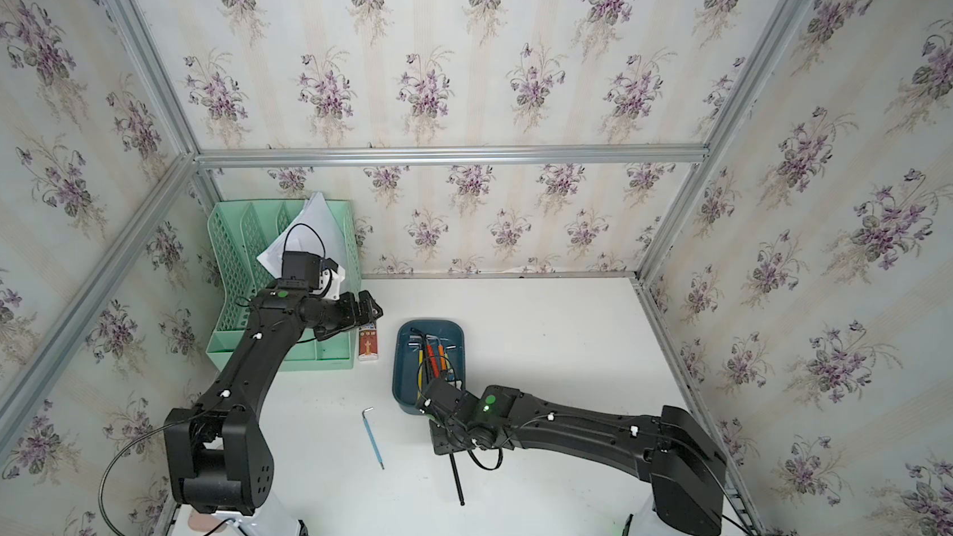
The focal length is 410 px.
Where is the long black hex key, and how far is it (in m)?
(426, 369), 1.014 m
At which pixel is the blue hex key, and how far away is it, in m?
(368, 432), 0.924 m
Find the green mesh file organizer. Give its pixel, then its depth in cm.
(239, 230), 97.5 cm
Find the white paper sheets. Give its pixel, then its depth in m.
(316, 229), 0.761 m
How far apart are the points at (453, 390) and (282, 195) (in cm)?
73.4
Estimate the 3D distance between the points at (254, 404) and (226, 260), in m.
0.69
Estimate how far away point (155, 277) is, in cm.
87.9
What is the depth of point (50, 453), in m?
0.62
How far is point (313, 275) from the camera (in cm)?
70.6
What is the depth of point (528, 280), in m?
1.25
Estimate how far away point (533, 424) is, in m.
0.53
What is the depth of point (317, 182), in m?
1.04
